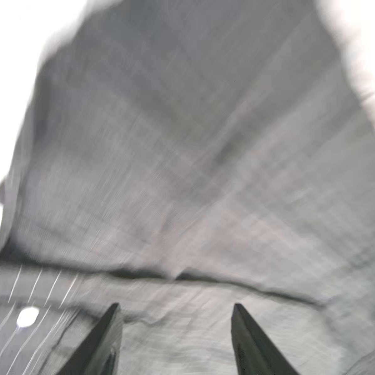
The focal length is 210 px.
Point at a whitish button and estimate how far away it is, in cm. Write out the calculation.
Location: (28, 316)
Edges: (23, 327), (32, 306)
Size in the image = sqrt((32 - 23)^2 + (327 - 306)^2) = 23 px
Actual size: about 1.9 cm
Depth = focal length * actual size / size in the image = 210 * 1.9 / 23 = 17.3 cm
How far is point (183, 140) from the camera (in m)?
0.164
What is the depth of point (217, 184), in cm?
18.4
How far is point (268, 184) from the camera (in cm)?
20.0
